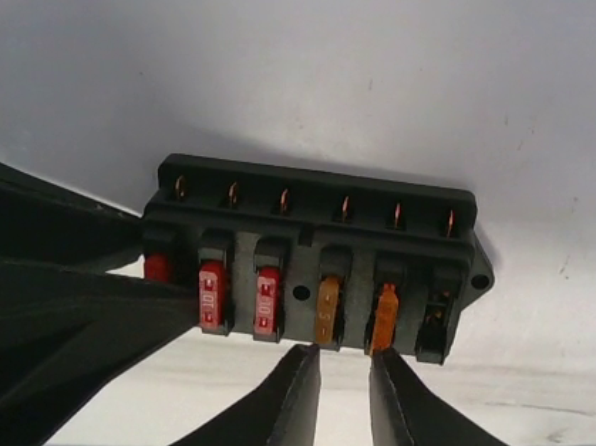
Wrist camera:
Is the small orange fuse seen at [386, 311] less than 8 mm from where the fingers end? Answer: no
